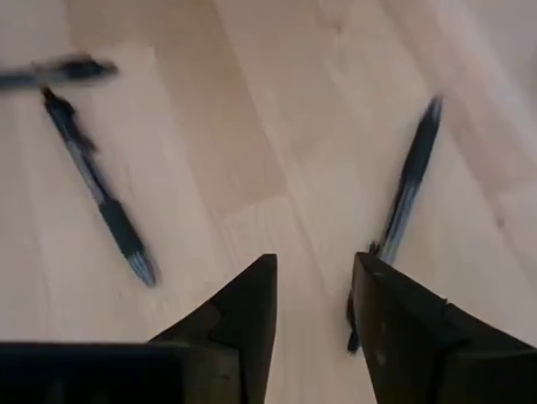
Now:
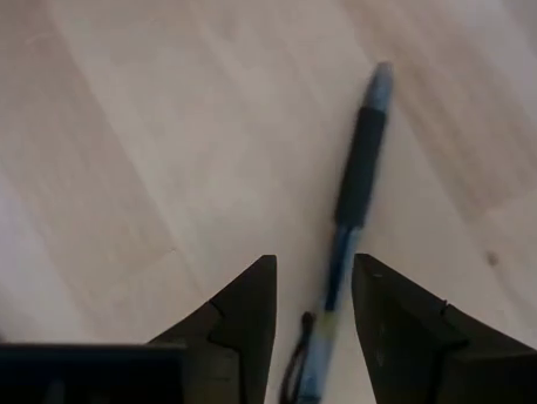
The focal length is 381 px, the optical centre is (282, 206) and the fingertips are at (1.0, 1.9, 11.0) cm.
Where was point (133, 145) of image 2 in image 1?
[270, 124]
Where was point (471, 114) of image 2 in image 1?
[489, 133]
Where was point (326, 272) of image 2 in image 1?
[390, 214]
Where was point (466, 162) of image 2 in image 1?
[485, 159]
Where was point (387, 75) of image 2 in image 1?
[439, 104]
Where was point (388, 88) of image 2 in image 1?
[439, 111]
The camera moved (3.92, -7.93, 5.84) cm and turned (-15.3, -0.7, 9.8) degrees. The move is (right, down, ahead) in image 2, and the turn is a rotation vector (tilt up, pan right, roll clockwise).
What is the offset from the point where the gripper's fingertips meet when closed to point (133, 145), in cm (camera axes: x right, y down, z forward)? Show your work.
Match in image 1: (270, 124)
Lens distortion: small
Corrected for the turn = (270, 124) rotated by (15.3, 0.7, -9.8) degrees = (249, 12)
Shift in y = 12 - 145 = -133 px
Pixels from centre = 12 - 206 = -194 px
Depth = (focal length * move down - pixels from centre * move ahead) / shift = (381 * (-7.93) - (-194) * 5.84) / (-133) = (-3021.33 - (-1132.96)) / (-133) = -1888.37 / (-133) = 14.2 cm
Right of the camera = (x - centre x) * depth / focal length = (133 - 282) * 14.2 / 381 = -5.6 cm
Down from the camera = (y - centre y) * depth / focal length = (145 - 206) * 14.2 / 381 = -2.3 cm
Offset = (right, down, depth) - fingertips = (-5.6, -2.3, 14.2) - (1.0, 1.9, 11.0) = (-6.6, -4.2, 3.2) cm
Would the fingertips close on that exact spot? no
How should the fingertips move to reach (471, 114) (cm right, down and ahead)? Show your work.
Match in image 1: (489, 133)
Lens distortion: small
Corrected for the turn = (489, 133) rotated by (15.3, 0.7, -9.8) degrees = (491, -22)
Shift in y = -22 - 114 = -136 px
Pixels from centre = -22 - 206 = -228 px
Depth = (focal length * move down - pixels from centre * move ahead) / shift = (381 * (-7.93) - (-228) * 5.84) / (-136) = (-3021.33 - (-1331.52)) / (-136) = -1689.81 / (-136) = 12.4 cm
Right of the camera = (x - centre x) * depth / focal length = (471 - 282) * 12.4 / 381 = 6.2 cm
Down from the camera = (y - centre y) * depth / focal length = (114 - 206) * 12.4 / 381 = -3.0 cm
Offset = (right, down, depth) - fingertips = (6.2, -3.0, 12.4) - (1.0, 1.9, 11.0) = (5.2, -4.9, 1.4) cm
Would the fingertips close on that exact spot? no
